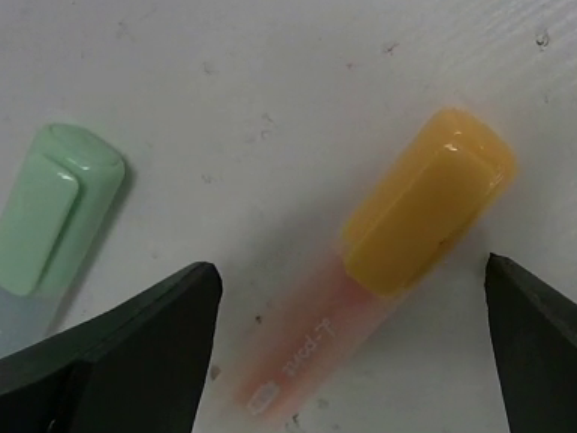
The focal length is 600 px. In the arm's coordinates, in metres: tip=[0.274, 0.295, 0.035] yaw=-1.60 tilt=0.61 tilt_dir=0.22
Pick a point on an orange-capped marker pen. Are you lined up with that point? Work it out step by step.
Orange-capped marker pen: pixel (407, 238)
Going straight down, the gripper lands at: (351, 271)
Error right in the image ≈ 0.015 m
Error up in the image ≈ 0.011 m
Image right, in the arm's axes = (cos(yaw), sin(yaw)) = (cos(-1.60), sin(-1.60)) = (-0.029, -1.000)
Image up, in the arm's axes = (-sin(yaw), cos(yaw)) = (1.000, -0.029)
Move = error right · image right + error up · image up = 0.015 · (-0.029, -1.000) + 0.011 · (1.000, -0.029) = (0.011, -0.015) m
Target = tip + move = (0.274, 0.295) + (0.011, -0.015) = (0.285, 0.280) m
Length of the move = √(0.011² + (-0.015)²) = 0.019 m
Lined up (within 0.02 m)? 0.019 < 0.02, so yes
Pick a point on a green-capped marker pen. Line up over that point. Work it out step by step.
Green-capped marker pen: pixel (32, 238)
Going straight down, the gripper lands at: (351, 271)
Error right in the image ≈ -0.082 m
Error up in the image ≈ 0.008 m
Image right, in the arm's axes = (cos(yaw), sin(yaw)) = (cos(-1.60), sin(-1.60)) = (-0.029, -1.000)
Image up, in the arm's axes = (-sin(yaw), cos(yaw)) = (1.000, -0.029)
Move = error right · image right + error up · image up = -0.082 · (-0.029, -1.000) + 0.008 · (1.000, -0.029) = (0.010, 0.082) m
Target = tip + move = (0.274, 0.295) + (0.010, 0.082) = (0.284, 0.377) m
Length of the move = √(0.010² + 0.082²) = 0.083 m
Lined up to begin with (within 0.02 m)? 0.083 ≥ 0.02, so no
